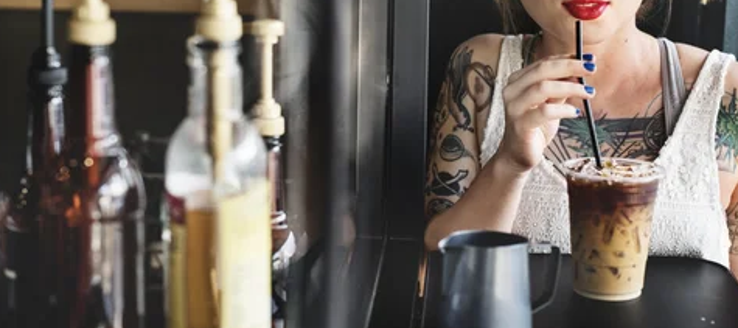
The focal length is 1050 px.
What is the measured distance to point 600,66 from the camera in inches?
76.7

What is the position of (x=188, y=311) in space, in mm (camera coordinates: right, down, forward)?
(-88, 72, 511)

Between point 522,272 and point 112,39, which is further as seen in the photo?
point 522,272

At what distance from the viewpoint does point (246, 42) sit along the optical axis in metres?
0.54

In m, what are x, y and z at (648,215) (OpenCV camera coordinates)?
(0.35, 0.06, 1.32)

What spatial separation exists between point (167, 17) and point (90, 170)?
73mm

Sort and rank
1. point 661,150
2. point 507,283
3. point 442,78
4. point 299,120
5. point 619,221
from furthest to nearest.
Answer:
point 442,78, point 661,150, point 619,221, point 507,283, point 299,120

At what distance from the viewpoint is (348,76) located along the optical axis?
3.43ft

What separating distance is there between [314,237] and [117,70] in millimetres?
397

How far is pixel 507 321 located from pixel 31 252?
74cm

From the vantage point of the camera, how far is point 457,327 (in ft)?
3.65

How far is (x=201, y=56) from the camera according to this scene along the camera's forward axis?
48cm

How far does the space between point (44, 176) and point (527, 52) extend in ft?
5.32

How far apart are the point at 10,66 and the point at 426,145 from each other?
1726 mm

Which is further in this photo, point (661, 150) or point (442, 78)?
point (442, 78)

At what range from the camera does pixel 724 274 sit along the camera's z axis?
147cm

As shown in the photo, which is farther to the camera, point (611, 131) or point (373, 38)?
point (611, 131)

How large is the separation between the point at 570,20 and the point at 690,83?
26cm

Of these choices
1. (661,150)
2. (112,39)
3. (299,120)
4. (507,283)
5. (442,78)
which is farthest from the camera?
(442,78)

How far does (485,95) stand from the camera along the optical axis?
6.38 ft

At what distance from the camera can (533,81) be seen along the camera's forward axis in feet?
4.85

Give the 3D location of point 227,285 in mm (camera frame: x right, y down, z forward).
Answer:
(-75, 64, 553)

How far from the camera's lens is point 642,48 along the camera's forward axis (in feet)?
6.37
